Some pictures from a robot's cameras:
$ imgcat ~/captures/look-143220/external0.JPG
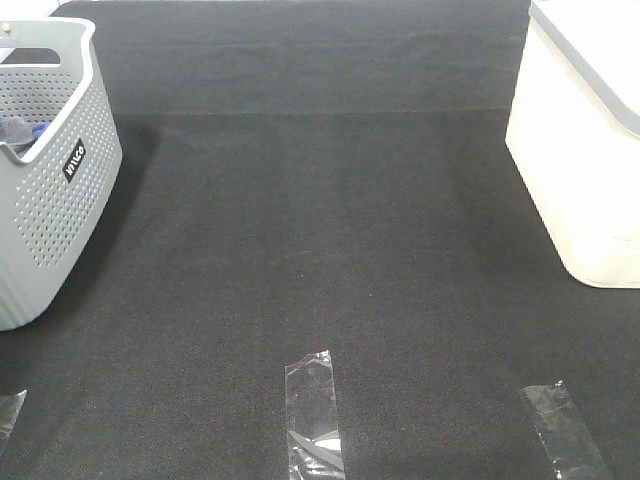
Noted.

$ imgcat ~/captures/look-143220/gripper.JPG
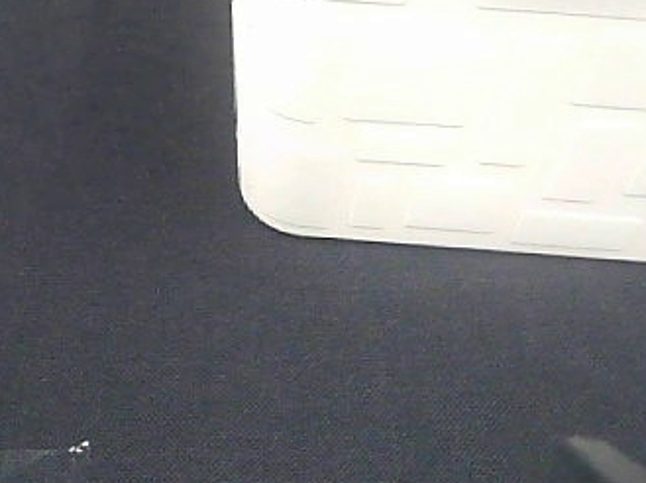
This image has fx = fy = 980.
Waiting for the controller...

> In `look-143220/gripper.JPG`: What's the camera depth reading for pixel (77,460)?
Close to 36.6 centimetres.
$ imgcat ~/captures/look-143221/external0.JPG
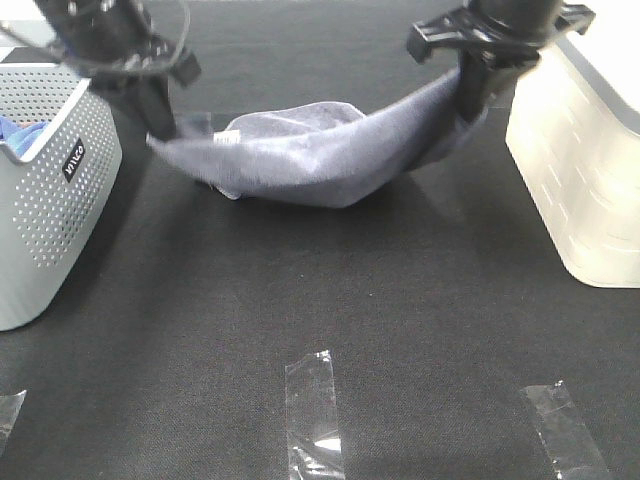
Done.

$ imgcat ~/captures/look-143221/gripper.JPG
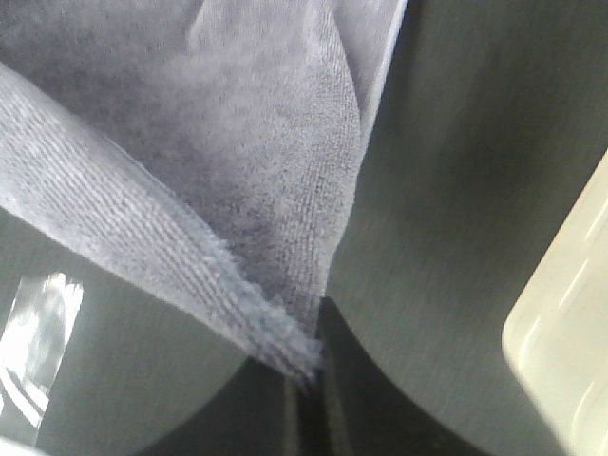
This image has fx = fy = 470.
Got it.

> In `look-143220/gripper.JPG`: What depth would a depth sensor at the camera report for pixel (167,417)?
It's 38.2 centimetres away.
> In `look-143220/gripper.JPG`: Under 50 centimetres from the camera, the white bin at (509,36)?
Yes.
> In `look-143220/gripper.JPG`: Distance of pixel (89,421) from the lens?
Its depth is about 37.7 centimetres.
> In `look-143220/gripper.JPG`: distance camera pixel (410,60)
I'd say 36.0 centimetres.
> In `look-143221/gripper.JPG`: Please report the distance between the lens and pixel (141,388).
Somewhere near 33.2 centimetres.
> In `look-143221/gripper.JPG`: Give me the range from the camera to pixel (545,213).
Depth: 31.1 centimetres.
